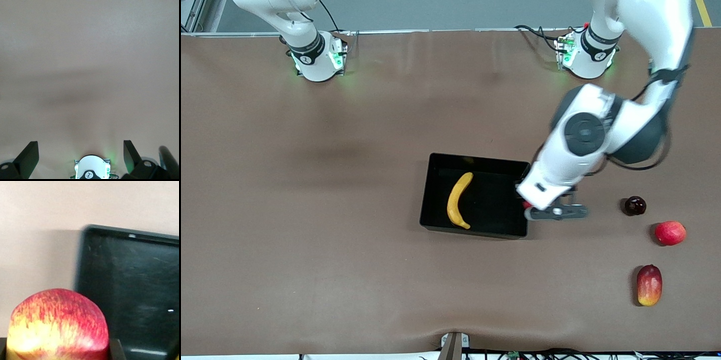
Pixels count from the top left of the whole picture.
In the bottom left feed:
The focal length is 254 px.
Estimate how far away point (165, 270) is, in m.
0.386
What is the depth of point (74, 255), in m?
0.388
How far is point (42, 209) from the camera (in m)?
0.378
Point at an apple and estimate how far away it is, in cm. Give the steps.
Location: (56, 359)
Edge pixels: (6, 354), (108, 351)
Span in pixels = sqrt((108 - 6)^2 + (354 - 351)^2) = 102 px
Real span ≈ 5.6 cm
Depth = focal length * real span / span in pixels = 254 * 5.6 / 102 = 13.9 cm
